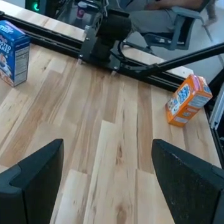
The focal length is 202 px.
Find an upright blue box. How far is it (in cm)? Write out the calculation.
Pixel: (10, 51)
Edge pixels: (8, 22), (12, 86)
Apparent size = sqrt((12 - 8)^2 + (86 - 22)^2) = 64 px
True size: about 13.6 cm
Depth = focal length * true size / apparent size = 202 * 13.6 / 64 = 42.9 cm
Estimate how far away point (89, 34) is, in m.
0.678
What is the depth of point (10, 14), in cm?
65.0
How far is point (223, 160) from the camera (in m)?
0.512
